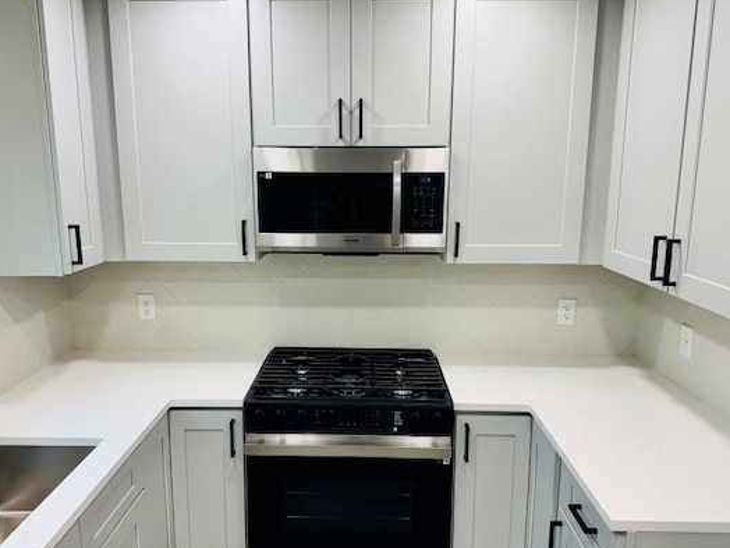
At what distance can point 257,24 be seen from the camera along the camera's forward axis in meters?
2.17

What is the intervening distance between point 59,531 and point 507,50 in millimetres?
2044

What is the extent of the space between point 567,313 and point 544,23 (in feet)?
3.96

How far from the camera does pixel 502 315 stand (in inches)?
105

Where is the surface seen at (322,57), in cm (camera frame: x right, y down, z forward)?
(-16, -78, 218)

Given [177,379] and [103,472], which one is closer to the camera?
[103,472]

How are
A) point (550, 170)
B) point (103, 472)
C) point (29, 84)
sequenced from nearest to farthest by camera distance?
point (103, 472) < point (29, 84) < point (550, 170)

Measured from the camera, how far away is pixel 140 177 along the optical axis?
227 centimetres

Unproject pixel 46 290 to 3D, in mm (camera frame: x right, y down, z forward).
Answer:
(-1334, 71, 2449)

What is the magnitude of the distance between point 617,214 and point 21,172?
2085 millimetres

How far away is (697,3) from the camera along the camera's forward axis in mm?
1693

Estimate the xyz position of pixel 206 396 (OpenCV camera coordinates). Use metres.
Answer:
(-0.58, 0.45, 2.14)

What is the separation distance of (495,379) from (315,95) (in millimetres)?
1290

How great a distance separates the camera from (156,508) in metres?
2.04

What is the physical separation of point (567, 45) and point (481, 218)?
0.68 m

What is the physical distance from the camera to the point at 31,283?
91.2 inches

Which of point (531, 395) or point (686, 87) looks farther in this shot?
point (531, 395)

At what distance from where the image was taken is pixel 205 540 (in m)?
2.22

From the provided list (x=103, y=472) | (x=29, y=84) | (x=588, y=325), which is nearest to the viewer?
(x=103, y=472)

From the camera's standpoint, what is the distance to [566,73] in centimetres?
220

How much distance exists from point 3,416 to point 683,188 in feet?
7.35

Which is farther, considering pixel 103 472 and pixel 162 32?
pixel 162 32

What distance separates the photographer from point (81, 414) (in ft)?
6.33
